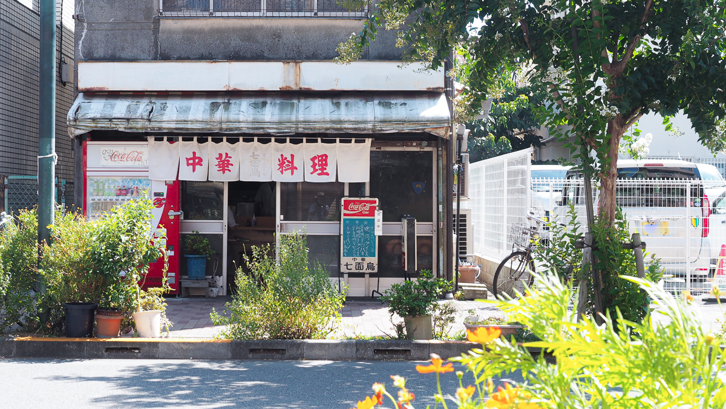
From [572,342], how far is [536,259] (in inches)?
265

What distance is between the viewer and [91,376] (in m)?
6.73

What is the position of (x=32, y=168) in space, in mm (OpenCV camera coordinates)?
(-7487, -810, 14227)

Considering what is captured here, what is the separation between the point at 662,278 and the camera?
25.9ft

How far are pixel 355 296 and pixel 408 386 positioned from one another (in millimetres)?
5555

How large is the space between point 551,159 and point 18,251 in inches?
896

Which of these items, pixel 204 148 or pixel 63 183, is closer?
pixel 204 148

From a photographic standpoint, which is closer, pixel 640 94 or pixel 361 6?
pixel 640 94

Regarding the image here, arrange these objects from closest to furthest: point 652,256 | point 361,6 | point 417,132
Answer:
point 652,256
point 361,6
point 417,132

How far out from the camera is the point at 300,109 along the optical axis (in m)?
11.2

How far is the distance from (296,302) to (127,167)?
5490 mm

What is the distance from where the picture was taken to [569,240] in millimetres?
8219

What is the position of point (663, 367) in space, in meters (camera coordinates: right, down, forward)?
(0.78, 0.42, 1.62)

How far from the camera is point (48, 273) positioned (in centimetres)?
811

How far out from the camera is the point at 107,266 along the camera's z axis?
793 cm

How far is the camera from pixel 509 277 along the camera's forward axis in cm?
1184

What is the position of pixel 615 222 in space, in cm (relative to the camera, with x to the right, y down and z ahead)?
(329, 24, 816)

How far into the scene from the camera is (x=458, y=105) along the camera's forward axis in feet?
31.2

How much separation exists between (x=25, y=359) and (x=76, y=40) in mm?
6610

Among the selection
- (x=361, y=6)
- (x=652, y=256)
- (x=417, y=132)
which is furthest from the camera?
(x=417, y=132)

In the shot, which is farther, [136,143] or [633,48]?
[136,143]

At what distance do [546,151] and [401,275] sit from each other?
18.6 metres

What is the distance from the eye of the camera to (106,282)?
8211 millimetres
